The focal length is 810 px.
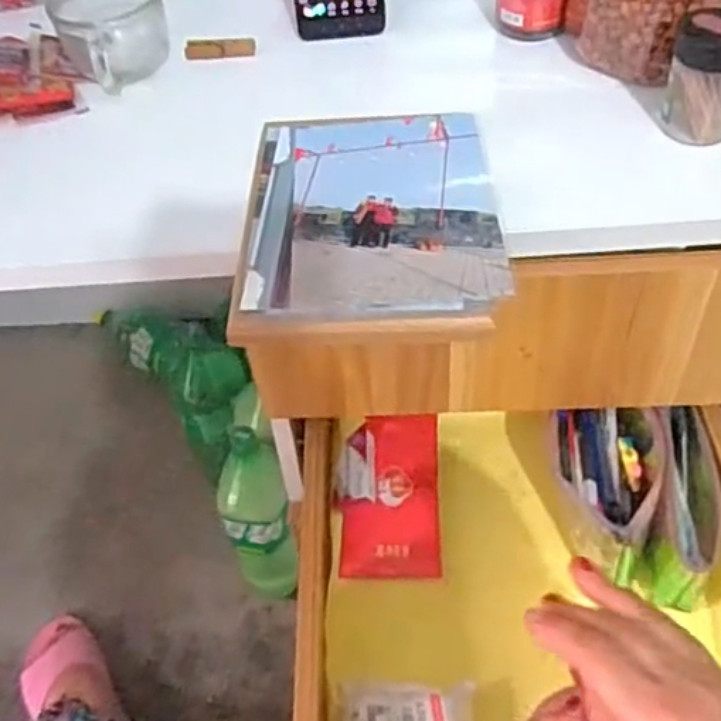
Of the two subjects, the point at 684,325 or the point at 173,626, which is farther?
the point at 173,626

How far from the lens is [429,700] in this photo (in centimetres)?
62.4

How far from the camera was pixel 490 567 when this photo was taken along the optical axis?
2.302ft

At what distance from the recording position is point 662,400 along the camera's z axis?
2.118 feet

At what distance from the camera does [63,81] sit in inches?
25.61

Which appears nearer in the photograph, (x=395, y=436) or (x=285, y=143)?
(x=285, y=143)

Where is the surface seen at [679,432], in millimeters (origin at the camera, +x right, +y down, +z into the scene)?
(270, 58, 718)

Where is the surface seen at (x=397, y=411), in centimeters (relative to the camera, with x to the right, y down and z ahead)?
(2.8, 3.8, 65.3)

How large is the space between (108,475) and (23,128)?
29.54 inches

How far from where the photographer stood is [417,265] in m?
0.476

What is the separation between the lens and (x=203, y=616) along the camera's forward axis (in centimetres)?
114.3

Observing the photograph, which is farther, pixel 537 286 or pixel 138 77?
pixel 138 77

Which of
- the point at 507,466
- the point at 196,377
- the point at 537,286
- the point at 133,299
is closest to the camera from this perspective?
the point at 537,286

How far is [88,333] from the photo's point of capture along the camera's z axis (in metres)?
1.425

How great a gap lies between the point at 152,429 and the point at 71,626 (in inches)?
11.99

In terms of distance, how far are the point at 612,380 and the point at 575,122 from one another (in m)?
0.196

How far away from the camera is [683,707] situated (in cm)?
36.9

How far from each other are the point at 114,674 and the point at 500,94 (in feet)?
2.920

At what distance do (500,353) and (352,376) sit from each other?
0.367ft

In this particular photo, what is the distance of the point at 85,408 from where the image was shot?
1371 mm

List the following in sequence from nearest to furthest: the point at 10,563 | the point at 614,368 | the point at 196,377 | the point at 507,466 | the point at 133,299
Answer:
1. the point at 614,368
2. the point at 507,466
3. the point at 196,377
4. the point at 10,563
5. the point at 133,299

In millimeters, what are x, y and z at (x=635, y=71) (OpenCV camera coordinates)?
(208, -219, 597)

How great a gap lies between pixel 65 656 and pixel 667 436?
805 mm
